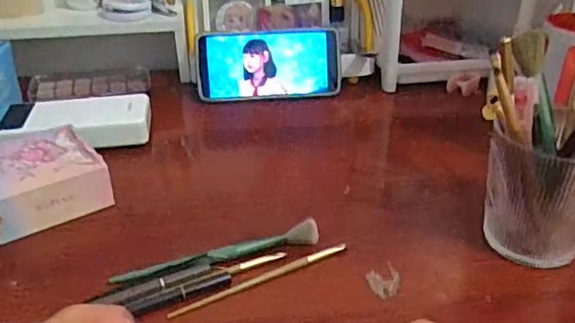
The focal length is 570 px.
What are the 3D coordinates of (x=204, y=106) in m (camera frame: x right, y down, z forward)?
(-0.097, -0.065, 0.666)

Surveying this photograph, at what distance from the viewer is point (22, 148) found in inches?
19.27

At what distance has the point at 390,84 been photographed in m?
0.682

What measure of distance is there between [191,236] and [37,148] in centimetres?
15.4

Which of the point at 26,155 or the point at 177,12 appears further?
the point at 177,12

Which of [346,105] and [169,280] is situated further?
[346,105]

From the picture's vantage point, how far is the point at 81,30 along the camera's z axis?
675mm

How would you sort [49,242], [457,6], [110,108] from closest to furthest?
[49,242], [110,108], [457,6]

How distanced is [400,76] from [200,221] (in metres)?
0.314

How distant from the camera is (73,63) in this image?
0.683 m

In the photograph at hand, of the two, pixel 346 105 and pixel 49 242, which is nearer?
pixel 49 242

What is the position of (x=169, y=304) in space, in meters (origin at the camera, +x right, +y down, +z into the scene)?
(-0.079, 0.096, 0.382)

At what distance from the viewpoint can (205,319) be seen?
1.255 feet

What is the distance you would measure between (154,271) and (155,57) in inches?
14.83

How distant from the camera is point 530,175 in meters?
0.396

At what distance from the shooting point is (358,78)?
70.7cm

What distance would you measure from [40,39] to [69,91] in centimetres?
6.6

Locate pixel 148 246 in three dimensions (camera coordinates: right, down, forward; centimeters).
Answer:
(-12.6, 7.7, 51.2)

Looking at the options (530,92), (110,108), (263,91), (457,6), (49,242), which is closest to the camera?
(530,92)

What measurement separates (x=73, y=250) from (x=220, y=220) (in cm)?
13.5

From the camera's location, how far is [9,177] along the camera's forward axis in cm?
45.0

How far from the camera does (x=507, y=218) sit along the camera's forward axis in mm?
424

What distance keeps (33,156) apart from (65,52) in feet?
0.792
